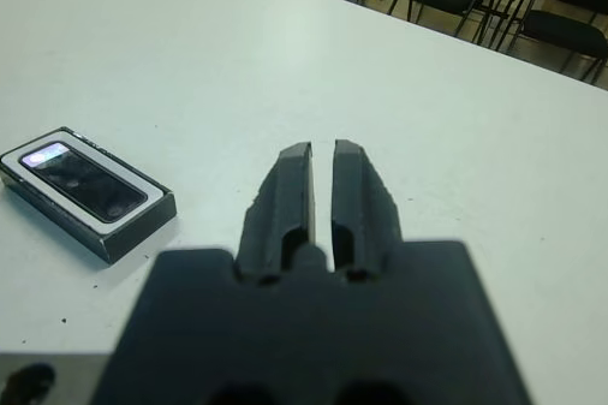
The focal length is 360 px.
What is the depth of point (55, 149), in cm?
23.6
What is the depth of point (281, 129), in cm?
33.0
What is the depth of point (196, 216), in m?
0.240
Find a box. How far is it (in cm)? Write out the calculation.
Location: (90, 167)
Endpoints: (57, 223), (109, 154)
Size in the image = sqrt((109 - 57)^2 + (223 - 154)^2) = 86 px
Real size ≈ 5.2 cm
Distance from the camera = focal length * real size / size in the image = 360 * 5.2 / 86 = 21.8 cm
